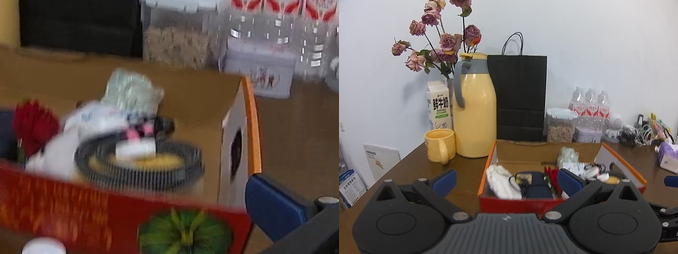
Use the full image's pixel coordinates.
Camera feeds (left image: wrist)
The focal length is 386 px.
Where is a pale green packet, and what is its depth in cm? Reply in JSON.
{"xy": [131, 91], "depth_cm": 40.1}
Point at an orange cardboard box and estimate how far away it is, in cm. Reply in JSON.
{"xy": [69, 207], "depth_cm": 23.4}
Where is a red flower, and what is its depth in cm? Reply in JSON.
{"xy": [35, 125], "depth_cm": 33.3}
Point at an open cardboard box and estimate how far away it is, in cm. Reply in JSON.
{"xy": [38, 202], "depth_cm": 23.9}
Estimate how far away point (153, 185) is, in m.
0.231
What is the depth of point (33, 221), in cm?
25.0
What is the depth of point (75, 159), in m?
0.261
